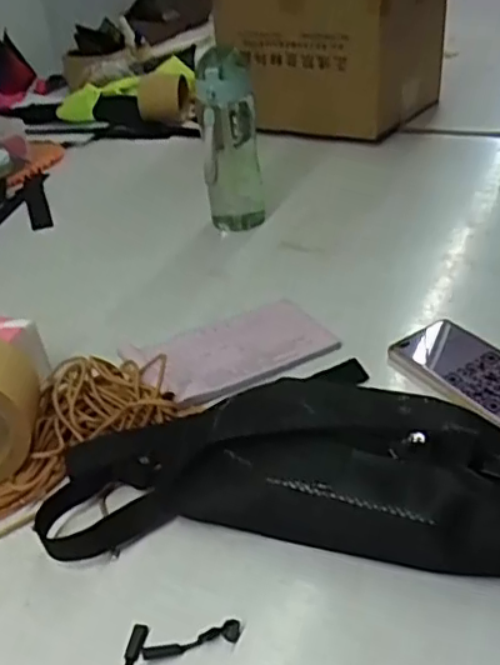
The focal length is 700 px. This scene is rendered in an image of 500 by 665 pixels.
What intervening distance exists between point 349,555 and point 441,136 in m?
0.84

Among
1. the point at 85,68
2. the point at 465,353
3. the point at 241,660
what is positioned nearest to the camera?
the point at 241,660

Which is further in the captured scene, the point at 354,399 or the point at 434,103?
the point at 434,103

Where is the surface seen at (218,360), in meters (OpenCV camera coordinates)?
(-0.031, 0.028, 0.675)

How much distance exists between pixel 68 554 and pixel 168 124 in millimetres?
944

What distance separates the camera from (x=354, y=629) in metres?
0.43

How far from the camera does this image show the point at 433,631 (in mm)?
429

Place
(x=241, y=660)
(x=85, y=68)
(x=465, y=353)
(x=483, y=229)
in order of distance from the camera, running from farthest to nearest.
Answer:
(x=85, y=68)
(x=483, y=229)
(x=465, y=353)
(x=241, y=660)

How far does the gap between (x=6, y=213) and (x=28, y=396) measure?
0.55m

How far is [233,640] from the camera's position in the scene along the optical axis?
0.43 meters

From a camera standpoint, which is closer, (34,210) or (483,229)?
(483,229)

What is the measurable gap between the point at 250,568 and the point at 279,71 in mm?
859

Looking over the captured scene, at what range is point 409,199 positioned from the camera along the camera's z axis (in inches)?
47.46

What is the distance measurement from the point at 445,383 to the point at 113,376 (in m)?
0.29

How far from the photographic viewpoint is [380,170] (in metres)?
1.15

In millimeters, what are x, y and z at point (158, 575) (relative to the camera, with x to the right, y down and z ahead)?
(-64, 170, 477)

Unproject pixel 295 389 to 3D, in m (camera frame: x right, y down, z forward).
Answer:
(0.037, 0.047, 0.570)

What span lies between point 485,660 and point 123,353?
1.365 ft

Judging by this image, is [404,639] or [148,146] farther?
[148,146]

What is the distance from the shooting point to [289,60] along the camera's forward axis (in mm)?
1110

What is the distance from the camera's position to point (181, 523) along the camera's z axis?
508 millimetres

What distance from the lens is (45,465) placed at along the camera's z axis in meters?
0.55

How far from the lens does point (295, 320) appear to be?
0.72 meters
